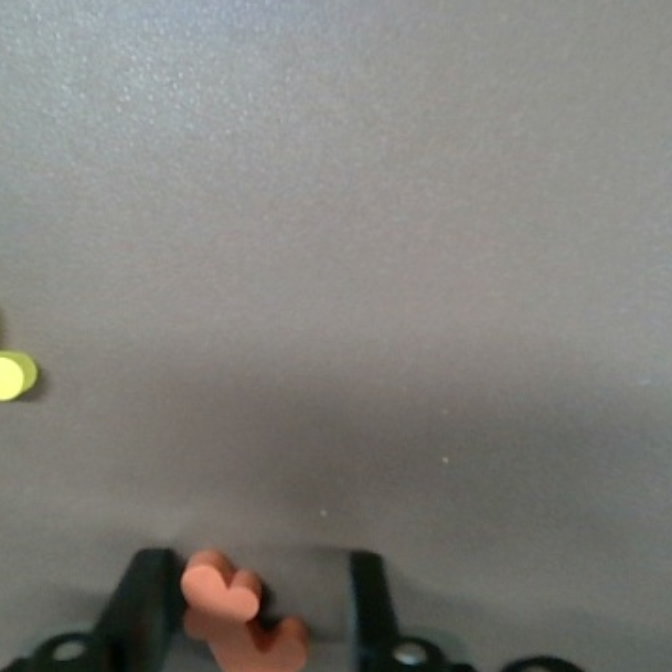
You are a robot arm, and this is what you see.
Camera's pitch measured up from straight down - 7°
